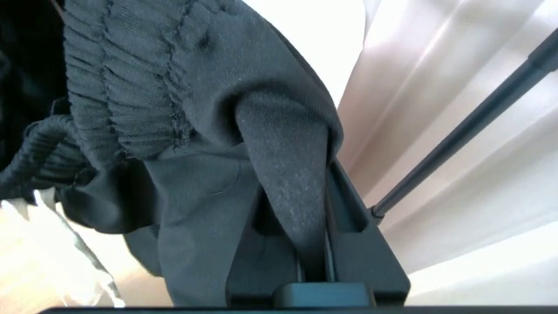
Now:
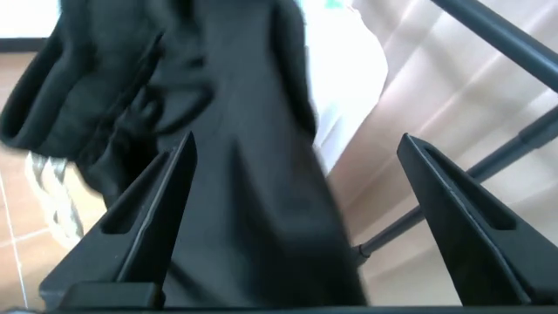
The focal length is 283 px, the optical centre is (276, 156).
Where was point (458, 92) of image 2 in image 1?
[450, 15]
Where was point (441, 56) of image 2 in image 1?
out of view
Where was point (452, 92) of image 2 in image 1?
[443, 15]
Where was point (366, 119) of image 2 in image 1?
[355, 69]
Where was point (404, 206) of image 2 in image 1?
[412, 152]
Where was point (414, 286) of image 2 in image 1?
[436, 227]
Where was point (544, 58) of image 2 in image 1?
out of view
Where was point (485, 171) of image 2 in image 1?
[491, 110]
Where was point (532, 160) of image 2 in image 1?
[545, 75]
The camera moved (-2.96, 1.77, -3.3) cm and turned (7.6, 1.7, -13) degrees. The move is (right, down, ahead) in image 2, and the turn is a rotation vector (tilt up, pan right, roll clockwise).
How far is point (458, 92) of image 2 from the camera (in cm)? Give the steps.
In image 1: (450, 15)
Lens distortion: small
Corrected for the turn = (450, 15) rotated by (-7.6, -1.7, 13) degrees = (453, 99)
Shift in y = 99 − 92 = 7 px, too small to triangulate
Estimated depth ≈ 49.1 cm
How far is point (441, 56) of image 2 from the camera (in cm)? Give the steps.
In image 1: out of view, so can't triangulate
Estimated depth ≈ 46.7 cm
